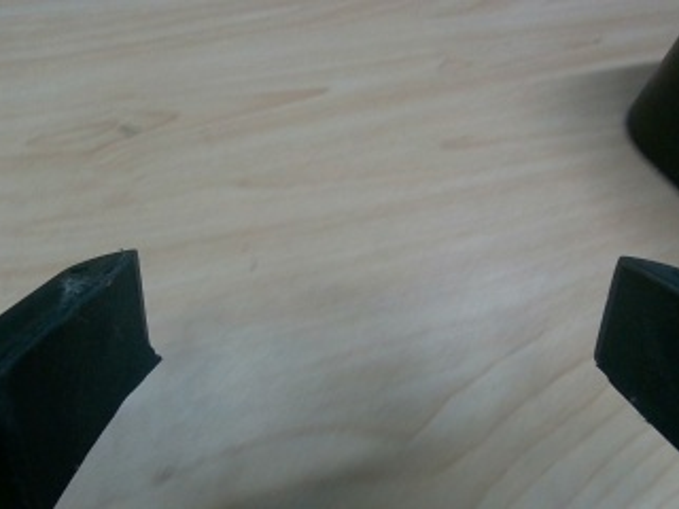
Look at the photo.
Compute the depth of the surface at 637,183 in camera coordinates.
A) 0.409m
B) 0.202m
B) 0.202m

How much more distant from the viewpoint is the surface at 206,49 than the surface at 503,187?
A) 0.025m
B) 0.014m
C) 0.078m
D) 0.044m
D) 0.044m

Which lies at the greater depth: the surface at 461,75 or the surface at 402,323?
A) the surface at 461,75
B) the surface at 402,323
A) the surface at 461,75

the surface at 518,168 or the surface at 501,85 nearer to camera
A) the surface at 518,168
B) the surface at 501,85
A) the surface at 518,168

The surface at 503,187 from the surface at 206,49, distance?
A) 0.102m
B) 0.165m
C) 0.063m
B) 0.165m

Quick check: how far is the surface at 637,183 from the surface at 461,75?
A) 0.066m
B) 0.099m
B) 0.099m

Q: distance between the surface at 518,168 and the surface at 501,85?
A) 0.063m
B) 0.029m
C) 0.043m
A) 0.063m

